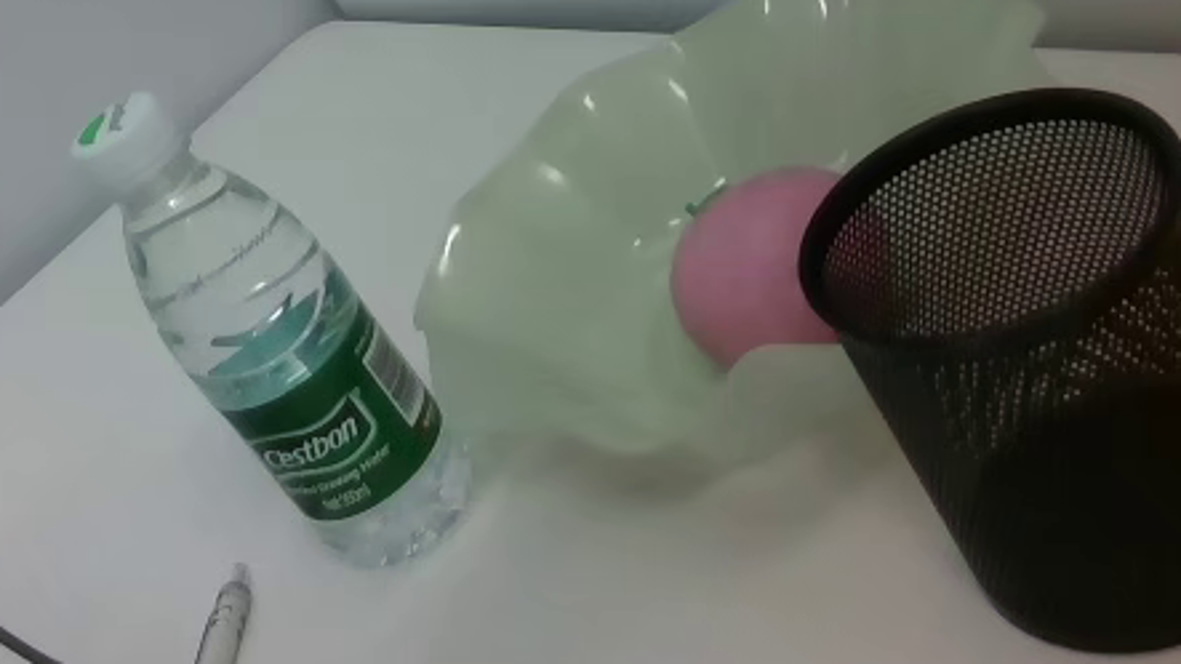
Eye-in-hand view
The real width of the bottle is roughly 2.3 inches.
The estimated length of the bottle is 7.1 inches.
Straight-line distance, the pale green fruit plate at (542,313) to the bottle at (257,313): 4.6 inches.
